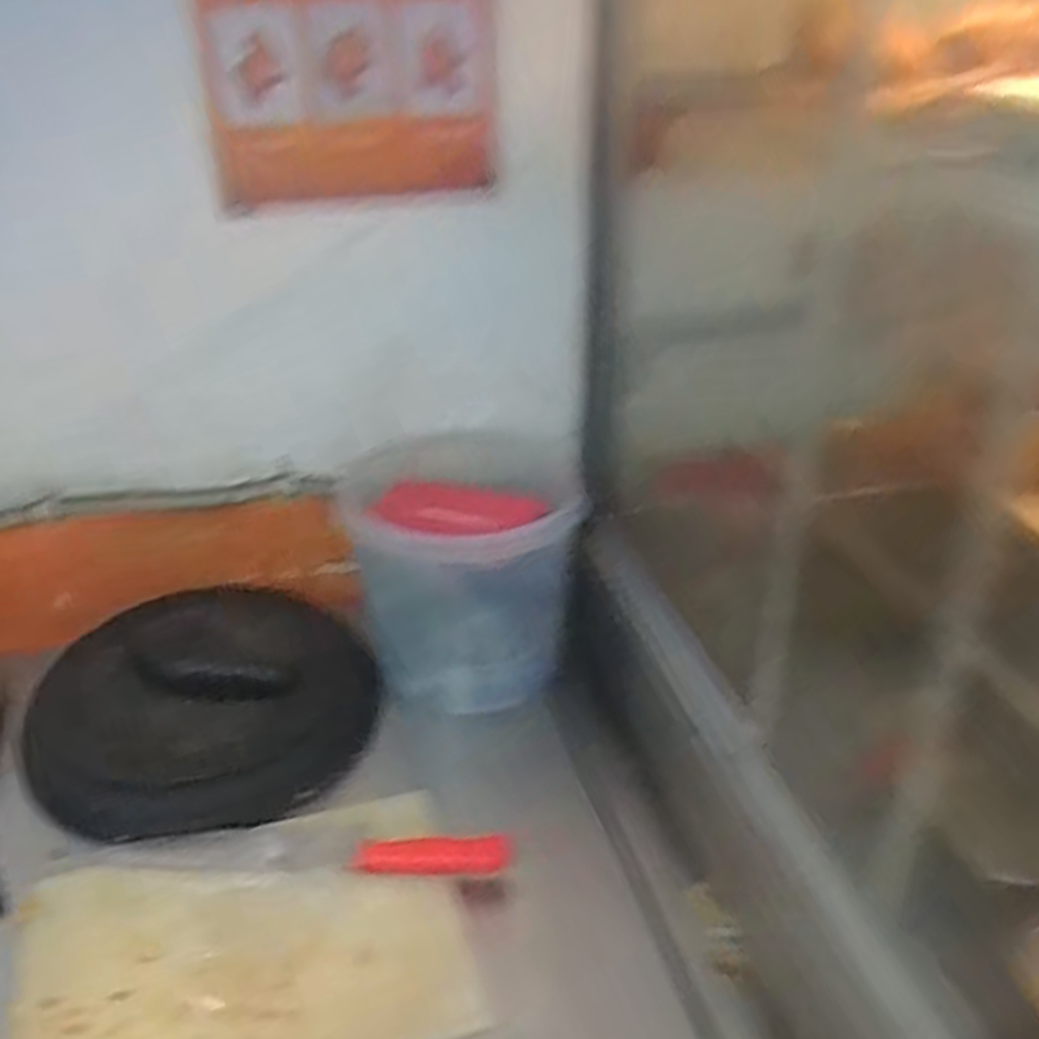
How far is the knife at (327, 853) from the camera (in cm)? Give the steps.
Opposite edges: (98, 853), (512, 853)
Physical span parallel to the image plane: about 37.0 cm
Apparent span = 512 - 98 = 414 px
Focal length: about 1010 px
Depth = focal length * physical span / apparent span = 1010 * 37.0 / 414 = 90.3 cm
